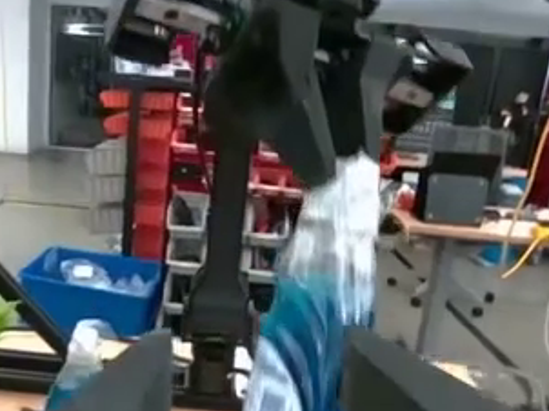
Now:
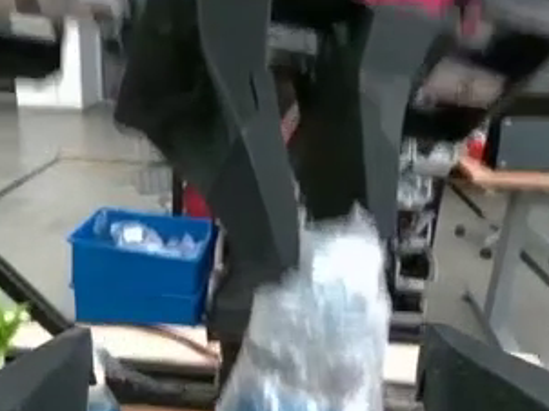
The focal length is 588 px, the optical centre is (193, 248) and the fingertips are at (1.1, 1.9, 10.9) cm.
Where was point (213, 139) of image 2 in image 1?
[279, 103]
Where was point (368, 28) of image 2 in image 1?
[367, 51]
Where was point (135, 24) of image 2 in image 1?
[236, 35]
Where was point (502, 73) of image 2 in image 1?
[430, 92]
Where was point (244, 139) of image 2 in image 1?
[303, 102]
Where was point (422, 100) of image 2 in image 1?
[389, 100]
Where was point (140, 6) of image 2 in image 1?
[240, 24]
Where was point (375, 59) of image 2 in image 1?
[370, 68]
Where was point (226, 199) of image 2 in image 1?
[288, 137]
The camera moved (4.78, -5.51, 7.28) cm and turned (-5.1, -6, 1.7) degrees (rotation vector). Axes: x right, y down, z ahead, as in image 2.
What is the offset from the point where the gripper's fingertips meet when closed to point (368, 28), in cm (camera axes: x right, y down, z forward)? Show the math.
Match in image 1: (367, 51)
Lens distortion: small
With the camera's turn undone = (367, 51) rotated by (5.1, 6, -1.7) degrees = (437, -25)
Disparity in x = 437 − 368 = 69 px
Pixels from centre = 437 − 193 = 244 px
Depth = (focal length × move right − pixels from centre × move ahead) / disparity = (588 × 4.78 − 244 × 7.28) / 69 = (2810.64 − 1776.32) / 69 = 1034.32 / 69 = 15.0 cm
Right of the camera = (x − centre x) × depth / focal length = (368 − 193) × 15.0 / 588 = 4.5 cm
Down from the camera = (y − centre y) × depth / focal length = (28 − 248) × 15.0 / 588 = -5.6 cm
From the fingertips = (right, down, depth) − fingertips = (4.5, -5.6, 15.0) − (1.1, 1.9, 10.9) = (3.4, -7.5, 4.1) cm
If I closed now, would that point be between the fingertips? no
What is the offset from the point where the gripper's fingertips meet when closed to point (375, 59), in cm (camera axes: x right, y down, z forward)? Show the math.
Match in image 1: (370, 68)
Lens distortion: small
With the camera's turn undone = (370, 68) rotated by (5.1, 6, -1.7) degrees = (440, -6)
Disparity in x = 440 − 375 = 65 px
Pixels from centre = 440 − 193 = 247 px
Depth = (focal length × move right − pixels from centre × move ahead) / disparity = (588 × 4.78 − 247 × 7.28) / 65 = (2810.64 − 1798.16) / 65 = 1012.48 / 65 = 15.6 cm
Right of the camera = (x − centre x) × depth / focal length = (375 − 193) × 15.6 / 588 = 4.8 cm
Down from the camera = (y − centre y) × depth / focal length = (59 − 248) × 15.6 / 588 = -5.0 cm
From the fingertips = (right, down, depth) − fingertips = (4.8, -5.0, 15.6) − (1.1, 1.9, 10.9) = (3.7, -6.9, 4.7) cm
If I closed now, would that point be between the fingertips? no
